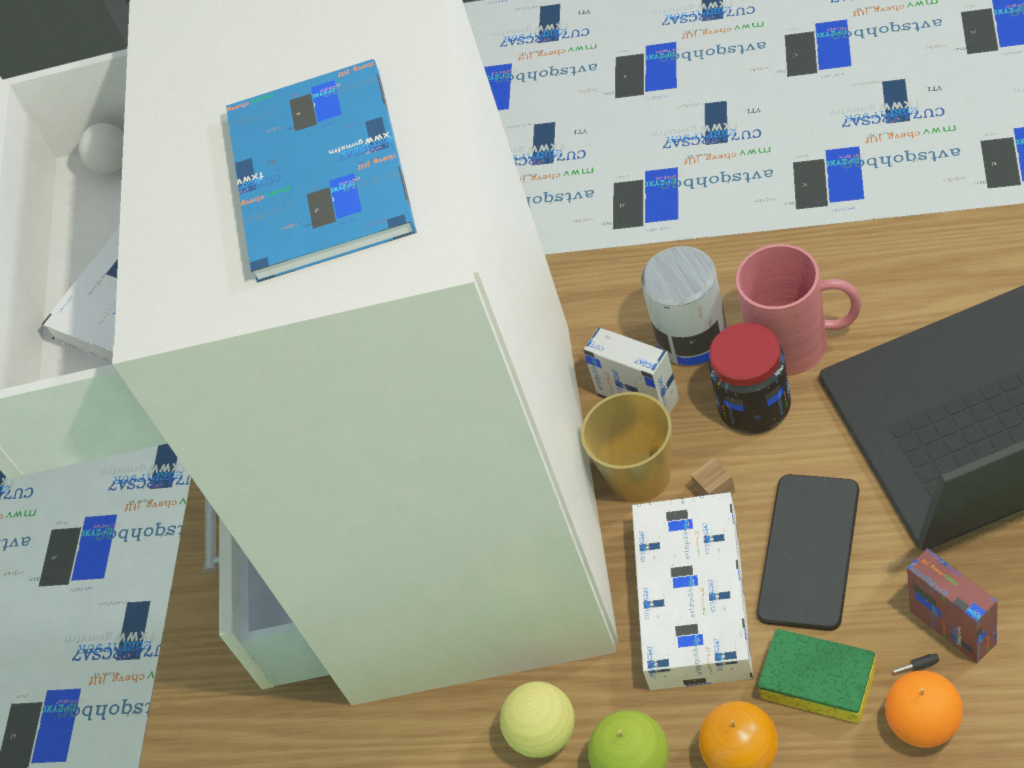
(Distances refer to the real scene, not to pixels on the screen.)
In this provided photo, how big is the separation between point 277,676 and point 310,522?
1.018 ft

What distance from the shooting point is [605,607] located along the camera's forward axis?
1.533m

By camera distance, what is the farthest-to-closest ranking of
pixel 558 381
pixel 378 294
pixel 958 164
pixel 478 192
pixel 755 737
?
pixel 958 164, pixel 558 381, pixel 755 737, pixel 478 192, pixel 378 294

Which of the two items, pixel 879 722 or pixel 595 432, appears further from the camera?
pixel 595 432

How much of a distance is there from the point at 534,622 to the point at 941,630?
36.0 cm

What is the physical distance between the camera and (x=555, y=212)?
108.36 inches

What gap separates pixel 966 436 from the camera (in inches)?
63.57

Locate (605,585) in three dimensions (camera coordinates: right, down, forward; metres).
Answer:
(0.087, 0.187, 1.581)

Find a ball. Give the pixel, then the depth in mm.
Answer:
(102, 148), 1443 mm

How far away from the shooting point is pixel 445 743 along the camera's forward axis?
156.6 centimetres

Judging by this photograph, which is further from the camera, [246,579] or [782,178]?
[782,178]

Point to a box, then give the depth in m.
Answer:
(952,605), 1.450 m

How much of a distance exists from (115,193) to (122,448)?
274mm

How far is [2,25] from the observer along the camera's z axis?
2.383 metres

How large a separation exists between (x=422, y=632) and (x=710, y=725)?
0.868 feet

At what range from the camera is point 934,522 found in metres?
1.484

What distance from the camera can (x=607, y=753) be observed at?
146.0 centimetres

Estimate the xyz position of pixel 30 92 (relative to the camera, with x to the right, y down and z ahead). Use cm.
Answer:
(-40.6, -24.6, 143.9)

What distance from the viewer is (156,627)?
246.3 centimetres
